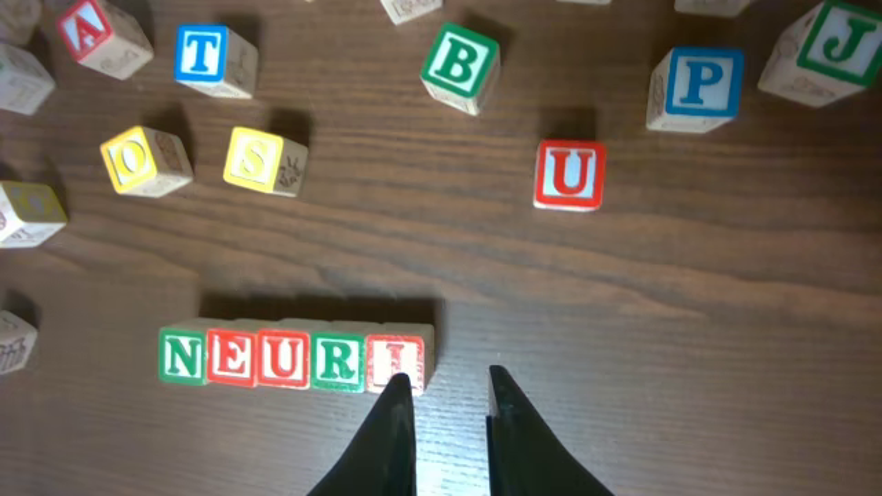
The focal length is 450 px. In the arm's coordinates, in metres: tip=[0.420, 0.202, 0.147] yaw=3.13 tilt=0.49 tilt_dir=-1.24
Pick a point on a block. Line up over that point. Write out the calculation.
Block: at (824, 62)
Where the gripper would land: (486, 319)
Offset right in the image ~ 0.145 m
Offset up in the image ~ 0.117 m
Image right, in the arm's axes = (cos(yaw), sin(yaw)) = (cos(3.13), sin(3.13)) = (-1.000, 0.012)
Image up, in the arm's axes = (-sin(yaw), cos(yaw)) = (-0.012, -1.000)
Move = offset right * image right + offset up * image up = 0.145 * (-1.000, 0.012) + 0.117 * (-0.012, -1.000) = (-0.146, -0.115) m
Goal = tip + move = (0.420, 0.202) + (-0.146, -0.115) = (0.274, 0.087) m
Distance to move = sqrt((-0.146)**2 + (-0.115)**2) = 0.186 m
Lined up before moving (within 0.02 m)? 0.186 >= 0.02, so no
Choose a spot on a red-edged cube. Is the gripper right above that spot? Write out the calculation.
Red-edged cube: at (571, 160)
Where the gripper would land: (486, 319)
Offset right in the image ~ 0.041 m
Offset up in the image ~ 0.078 m
Image right, in the arm's axes = (cos(yaw), sin(yaw)) = (cos(3.13), sin(3.13)) = (-1.000, 0.012)
Image up, in the arm's axes = (-sin(yaw), cos(yaw)) = (-0.012, -1.000)
Move = offset right * image right + offset up * image up = 0.041 * (-1.000, 0.012) + 0.078 * (-0.012, -1.000) = (-0.042, -0.078) m
Goal = tip + move = (0.420, 0.202) + (-0.042, -0.078) = (0.378, 0.124) m
Distance to move = sqrt((-0.042)**2 + (-0.078)**2) = 0.089 m
Lined up (within 0.02 m)? 0.089 >= 0.02, so no
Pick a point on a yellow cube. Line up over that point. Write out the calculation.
Yellow cube: at (265, 170)
Where the gripper would land: (486, 319)
Offset right in the image ~ -0.114 m
Offset up in the image ~ 0.079 m
Image right, in the arm's axes = (cos(yaw), sin(yaw)) = (cos(3.13), sin(3.13)) = (-1.000, 0.012)
Image up, in the arm's axes = (-sin(yaw), cos(yaw)) = (-0.012, -1.000)
Move = offset right * image right + offset up * image up = -0.114 * (-1.000, 0.012) + 0.079 * (-0.012, -1.000) = (0.113, -0.080) m
Goal = tip + move = (0.420, 0.202) + (0.113, -0.080) = (0.533, 0.122) m
Distance to move = sqrt(0.113**2 + (-0.080)**2) = 0.138 m
Lined up before moving (within 0.02 m)? 0.138 >= 0.02, so no
